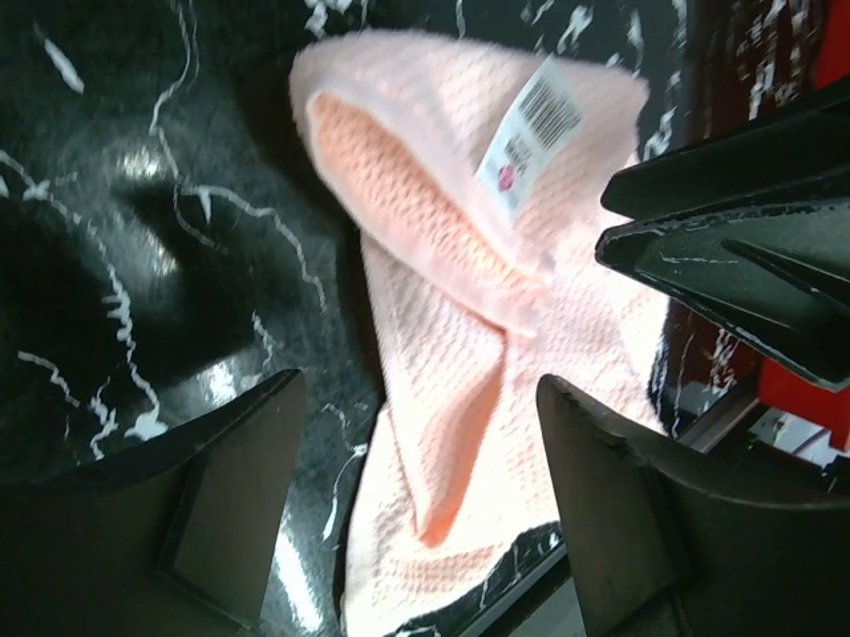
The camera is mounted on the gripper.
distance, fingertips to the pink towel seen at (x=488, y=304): 0.05 m
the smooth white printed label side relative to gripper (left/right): right
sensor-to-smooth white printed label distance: 0.18 m
